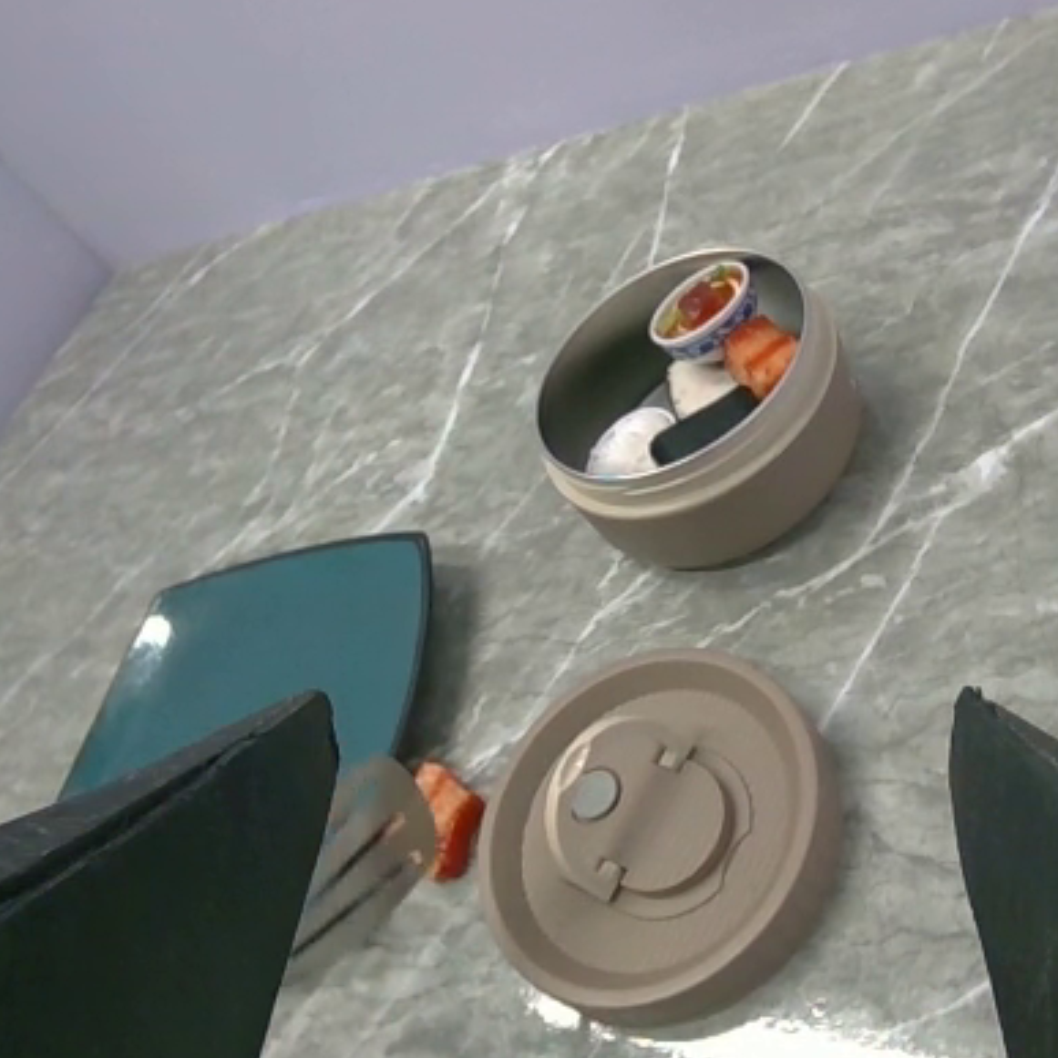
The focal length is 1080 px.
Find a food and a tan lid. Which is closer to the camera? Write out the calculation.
Food: pixel (758, 348), depth: about 36.9 cm
Tan lid: pixel (662, 826), depth: about 32.1 cm
Comparison: 32.1 < 36.9
Closer to the camera: tan lid
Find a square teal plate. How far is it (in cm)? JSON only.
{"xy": [329, 619], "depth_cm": 45.0}
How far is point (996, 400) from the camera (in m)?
0.376
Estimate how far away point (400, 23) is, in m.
0.608
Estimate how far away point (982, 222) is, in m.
0.430
